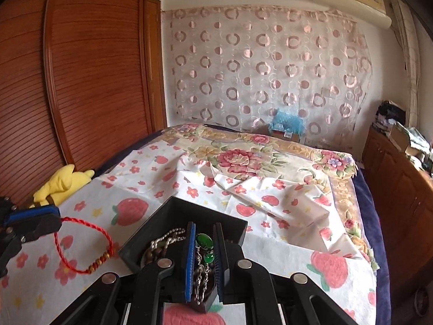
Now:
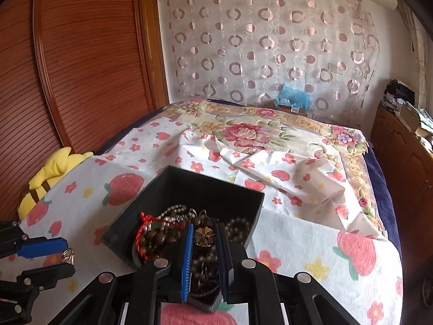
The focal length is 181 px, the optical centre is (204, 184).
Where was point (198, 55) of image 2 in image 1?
[197, 79]
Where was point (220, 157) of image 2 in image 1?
[214, 182]
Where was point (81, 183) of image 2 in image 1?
[90, 203]
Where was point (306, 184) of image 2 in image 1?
[294, 208]
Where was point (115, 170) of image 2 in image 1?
[121, 193]
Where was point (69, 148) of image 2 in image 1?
[73, 166]
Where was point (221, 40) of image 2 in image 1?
[220, 65]
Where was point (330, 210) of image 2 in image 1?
[314, 233]
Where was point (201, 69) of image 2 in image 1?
[199, 92]
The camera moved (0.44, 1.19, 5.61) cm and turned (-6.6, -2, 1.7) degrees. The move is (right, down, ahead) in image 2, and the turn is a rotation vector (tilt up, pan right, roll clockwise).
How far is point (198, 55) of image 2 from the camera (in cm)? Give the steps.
In image 1: (197, 79)
Lens distortion: too large to triangulate
Estimated depth ≈ 163.9 cm
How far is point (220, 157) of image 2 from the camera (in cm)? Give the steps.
In image 1: (214, 182)
Lens distortion: small
Without the rotation = (214, 182) rotated by (6.6, 2, -1.7) degrees = (220, 161)
Shift in y = 161 - 157 = 4 px, too small to triangulate
Estimated depth ≈ 78.4 cm
